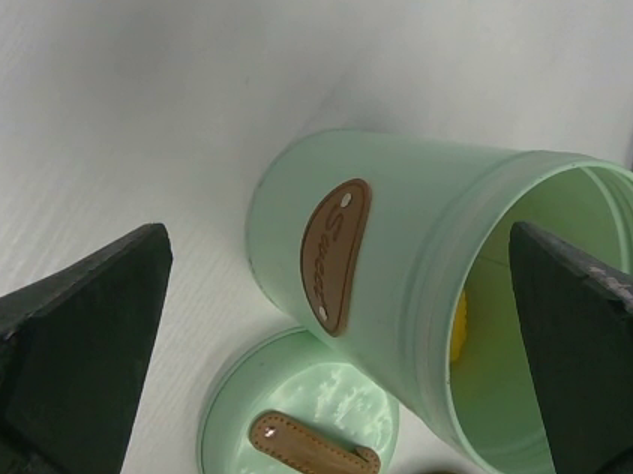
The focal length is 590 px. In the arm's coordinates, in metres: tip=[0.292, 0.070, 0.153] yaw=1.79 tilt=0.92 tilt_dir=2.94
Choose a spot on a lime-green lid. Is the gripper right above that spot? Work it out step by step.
Lime-green lid: pixel (291, 375)
Going straight down, the gripper lands at: (194, 182)
Gap right in the picture ≈ 0.039 m
Gap up in the picture ≈ -0.095 m
Picture right, in the arm's axes = (cos(yaw), sin(yaw)) = (cos(1.79), sin(1.79)) = (-0.217, 0.976)
Picture up, in the arm's axes = (-sin(yaw), cos(yaw)) = (-0.976, -0.217)
Move = gap right × picture right + gap up × picture up = 0.039 × (-0.217, 0.976) + (-0.095) × (-0.976, -0.217) = (0.084, 0.059) m
Target = tip + move = (0.292, 0.070) + (0.084, 0.059) = (0.376, 0.129) m
Distance to move = √(0.084² + 0.059²) = 0.103 m
Lined up (within 0.02 m)? 0.103 ≥ 0.02, so no
